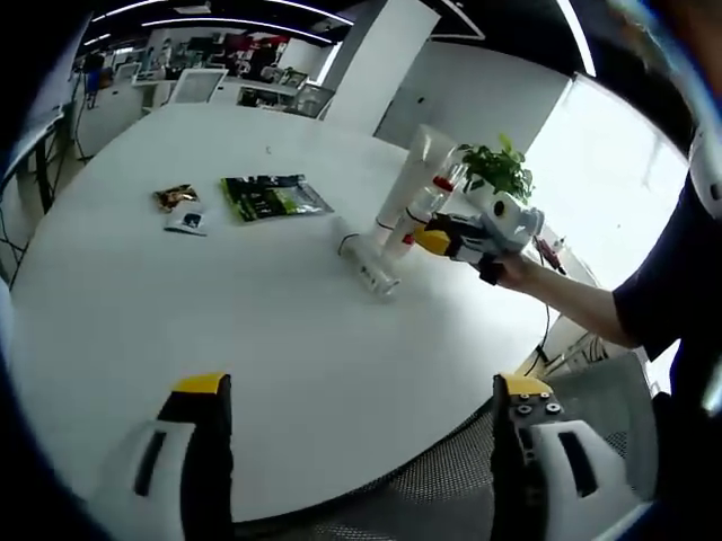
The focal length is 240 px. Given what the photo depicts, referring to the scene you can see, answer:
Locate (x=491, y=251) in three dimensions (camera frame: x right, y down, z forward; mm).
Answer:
(174, -26, 297)

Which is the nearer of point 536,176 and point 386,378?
point 386,378

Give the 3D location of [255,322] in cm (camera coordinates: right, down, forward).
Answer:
(-9.6, 4.5, 18.8)

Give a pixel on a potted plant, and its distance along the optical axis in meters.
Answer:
(496, 171), 0.826 meters

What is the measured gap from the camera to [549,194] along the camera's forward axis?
177.1 centimetres

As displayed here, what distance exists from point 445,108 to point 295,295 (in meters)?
3.38

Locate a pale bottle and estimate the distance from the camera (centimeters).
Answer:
(371, 272), 27.9 centimeters

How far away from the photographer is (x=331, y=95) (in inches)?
66.49

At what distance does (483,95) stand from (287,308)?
325.6 centimetres

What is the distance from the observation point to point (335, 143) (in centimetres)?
70.0

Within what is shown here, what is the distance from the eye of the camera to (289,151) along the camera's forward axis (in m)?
0.50

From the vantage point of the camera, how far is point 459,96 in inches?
91.11

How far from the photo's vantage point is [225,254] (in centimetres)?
22.2

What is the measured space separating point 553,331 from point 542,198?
1.35 meters

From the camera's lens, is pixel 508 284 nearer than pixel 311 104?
Yes

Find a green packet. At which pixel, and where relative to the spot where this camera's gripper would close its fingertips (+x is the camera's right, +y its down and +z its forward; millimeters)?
(274, 196), offset (-136, -163, 207)

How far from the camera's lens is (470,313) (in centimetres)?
33.6

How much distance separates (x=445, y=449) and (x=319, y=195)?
1.332ft

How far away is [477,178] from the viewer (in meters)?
0.88
